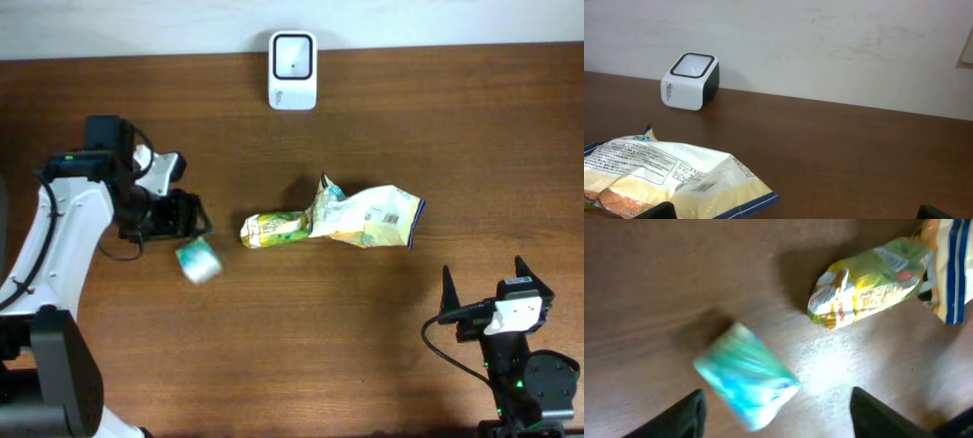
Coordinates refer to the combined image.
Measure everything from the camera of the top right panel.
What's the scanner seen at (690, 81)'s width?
approximately 0.119 m
